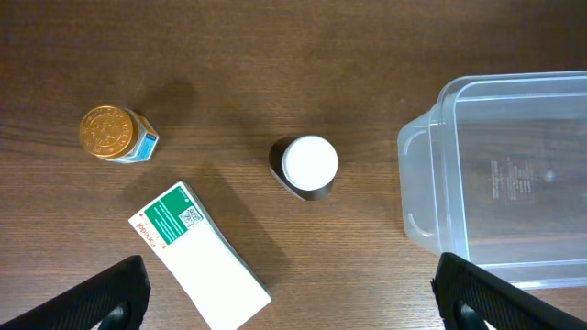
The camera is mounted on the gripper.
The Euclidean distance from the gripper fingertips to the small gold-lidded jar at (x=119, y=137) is 7.2 inches.
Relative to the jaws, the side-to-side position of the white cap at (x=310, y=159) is 0.4 inches to the right.
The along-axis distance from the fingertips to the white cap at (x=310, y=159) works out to 2.9 inches.
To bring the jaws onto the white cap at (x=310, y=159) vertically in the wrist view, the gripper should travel 0.2 inches up.
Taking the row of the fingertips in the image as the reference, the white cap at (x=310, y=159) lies above it.
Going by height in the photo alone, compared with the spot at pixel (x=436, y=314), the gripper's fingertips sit higher.
